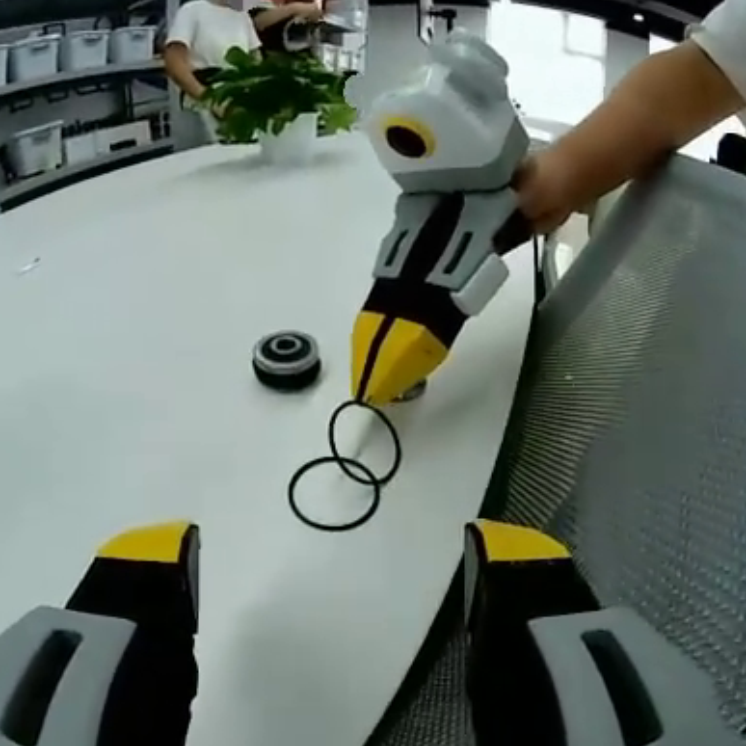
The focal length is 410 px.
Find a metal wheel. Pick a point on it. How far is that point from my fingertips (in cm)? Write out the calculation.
Where the fingertips would meet: pixel (360, 533), depth ≈ 11.6 cm
Metal wheel: pixel (288, 359), depth ≈ 24.7 cm
Forward = object depth − fingertip depth = 24.7 − 11.6 = 13.1 cm
Right of the fingertips ≈ -4.1 cm
Down from the fingertips ≈ -4.8 cm
Total distance = √(forward² + right² + down²) = √(13.1² + (-4.1)² + (-4.8)²) = 14.5 cm
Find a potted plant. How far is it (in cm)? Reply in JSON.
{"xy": [272, 93], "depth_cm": 76.9}
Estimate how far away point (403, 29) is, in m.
4.160
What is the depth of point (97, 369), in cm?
26.3
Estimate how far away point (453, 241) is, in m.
0.203
